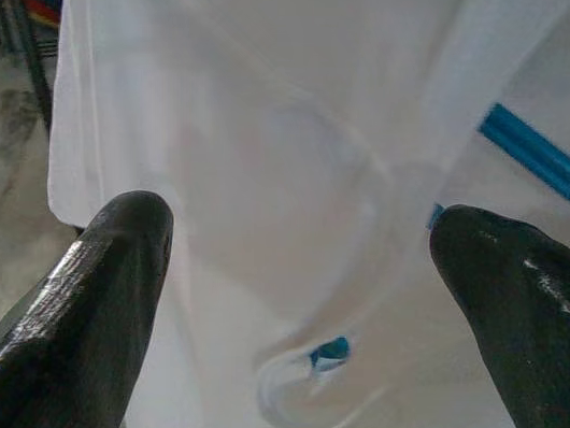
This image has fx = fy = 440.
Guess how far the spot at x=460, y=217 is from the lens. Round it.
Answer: Approx. 9 centimetres
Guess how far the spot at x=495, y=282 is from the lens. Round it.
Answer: Approx. 8 centimetres
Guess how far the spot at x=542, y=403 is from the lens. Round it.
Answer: Approx. 7 centimetres
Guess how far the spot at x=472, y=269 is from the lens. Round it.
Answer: Approx. 9 centimetres
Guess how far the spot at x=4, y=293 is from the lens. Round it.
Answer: Approx. 79 centimetres
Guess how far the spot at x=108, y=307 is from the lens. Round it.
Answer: Approx. 7 centimetres
